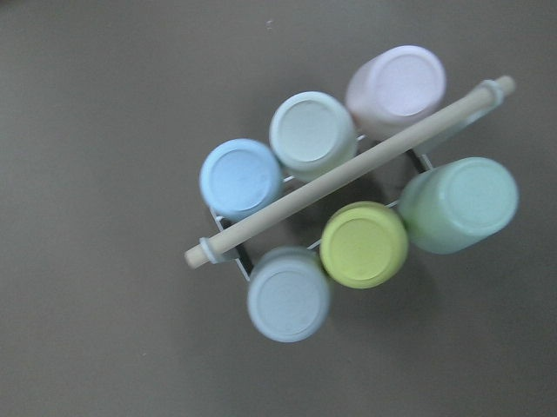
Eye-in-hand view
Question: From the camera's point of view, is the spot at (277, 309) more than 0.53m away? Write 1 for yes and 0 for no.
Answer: 0

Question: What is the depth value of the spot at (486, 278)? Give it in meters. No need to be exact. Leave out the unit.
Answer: 0.44

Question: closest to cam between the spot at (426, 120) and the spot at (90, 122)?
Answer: spot at (426, 120)

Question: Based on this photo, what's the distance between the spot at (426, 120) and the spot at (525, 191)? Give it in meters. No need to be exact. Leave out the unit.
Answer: 0.24

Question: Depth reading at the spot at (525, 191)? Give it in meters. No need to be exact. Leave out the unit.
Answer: 0.45

